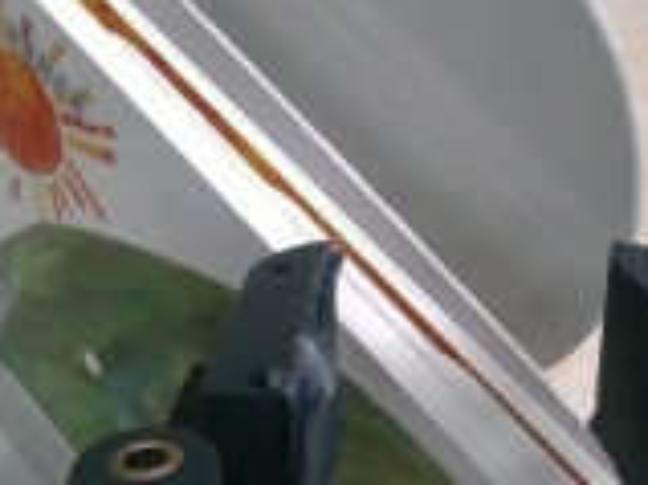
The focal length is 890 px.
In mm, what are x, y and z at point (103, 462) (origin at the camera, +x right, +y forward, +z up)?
(-16, 68, -17)

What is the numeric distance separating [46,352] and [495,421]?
11.7 cm

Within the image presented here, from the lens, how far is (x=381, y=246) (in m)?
0.115

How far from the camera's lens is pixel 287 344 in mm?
78

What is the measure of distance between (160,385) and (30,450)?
76mm

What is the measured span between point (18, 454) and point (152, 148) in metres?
0.132

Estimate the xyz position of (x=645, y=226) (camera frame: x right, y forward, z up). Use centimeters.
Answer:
(14.0, 37.5, 0.7)

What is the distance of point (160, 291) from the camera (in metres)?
0.136

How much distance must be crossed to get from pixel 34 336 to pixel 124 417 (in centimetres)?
2.9

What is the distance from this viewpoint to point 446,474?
0.322 ft

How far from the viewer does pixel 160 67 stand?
13.2 centimetres

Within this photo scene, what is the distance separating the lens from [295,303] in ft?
0.283

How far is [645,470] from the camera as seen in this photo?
8.6cm

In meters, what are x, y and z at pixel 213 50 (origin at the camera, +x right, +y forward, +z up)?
(-0.017, 0.143, 0.030)

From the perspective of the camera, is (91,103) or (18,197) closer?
(91,103)

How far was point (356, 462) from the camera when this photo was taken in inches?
4.22

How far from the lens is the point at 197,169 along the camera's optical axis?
10.8 cm

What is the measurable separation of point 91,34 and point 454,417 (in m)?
0.077

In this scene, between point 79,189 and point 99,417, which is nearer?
point 79,189

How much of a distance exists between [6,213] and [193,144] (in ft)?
0.245
